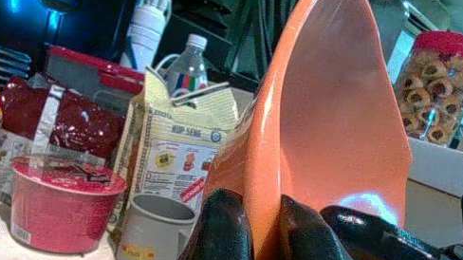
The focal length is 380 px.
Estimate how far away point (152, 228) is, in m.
0.423
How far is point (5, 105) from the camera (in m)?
0.484
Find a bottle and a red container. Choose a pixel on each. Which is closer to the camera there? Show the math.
Bottle: pixel (186, 74), depth ≈ 58.0 cm
Red container: pixel (64, 197), depth ≈ 40.5 cm
Comparison: 40.5 < 58.0
Answer: red container
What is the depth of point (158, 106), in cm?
48.3
